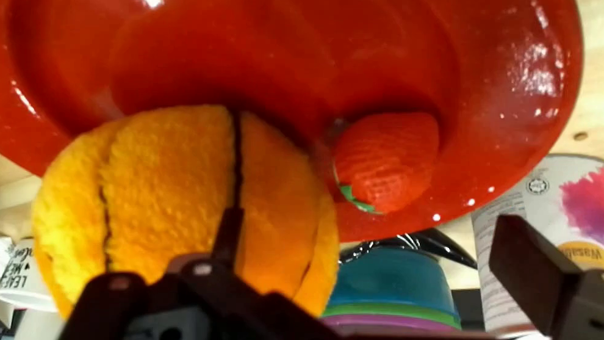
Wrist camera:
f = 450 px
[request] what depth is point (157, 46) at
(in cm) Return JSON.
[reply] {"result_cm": 17.6}
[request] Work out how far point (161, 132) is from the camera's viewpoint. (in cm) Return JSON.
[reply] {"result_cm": 17.8}
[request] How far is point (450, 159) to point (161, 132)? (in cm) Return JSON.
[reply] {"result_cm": 12.8}
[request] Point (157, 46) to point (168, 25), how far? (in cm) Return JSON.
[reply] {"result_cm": 1.3}
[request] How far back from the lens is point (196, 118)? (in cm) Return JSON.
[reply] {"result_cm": 18.5}
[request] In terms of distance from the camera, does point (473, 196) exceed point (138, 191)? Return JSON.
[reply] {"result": true}
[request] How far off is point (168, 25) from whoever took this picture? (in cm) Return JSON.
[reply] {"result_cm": 16.7}
